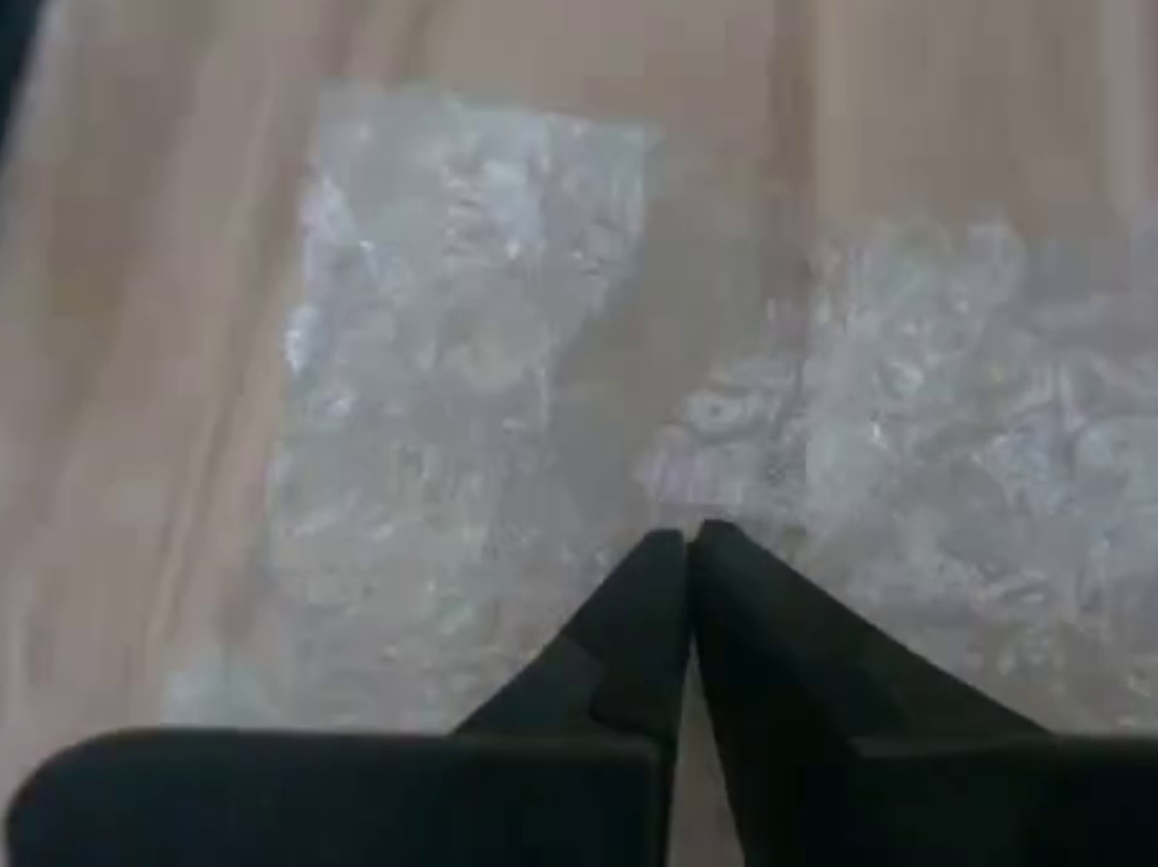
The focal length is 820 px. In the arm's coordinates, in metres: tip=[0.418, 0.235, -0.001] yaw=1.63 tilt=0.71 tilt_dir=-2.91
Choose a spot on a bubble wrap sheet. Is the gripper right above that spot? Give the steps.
Bubble wrap sheet: at (556, 411)
Where the gripper would land: (685, 560)
Offset right in the image ≈ -0.018 m
Offset up in the image ≈ 0.022 m
Image right, in the arm's axes = (cos(yaw), sin(yaw)) = (cos(1.63), sin(1.63)) = (-0.059, 0.998)
Image up, in the arm's axes = (-sin(yaw), cos(yaw)) = (-0.998, -0.059)
Move = offset right × image right + offset up × image up = -0.018 × (-0.059, 0.998) + 0.022 × (-0.998, -0.059) = (-0.021, -0.019) m
New position = tip + move = (0.418, 0.235) + (-0.021, -0.019) = (0.397, 0.216) m
Distance to move = √((-0.021)² + (-0.019)²) = 0.028 m
Lined up (within 0.02 m)? 0.028 ≥ 0.02, so no
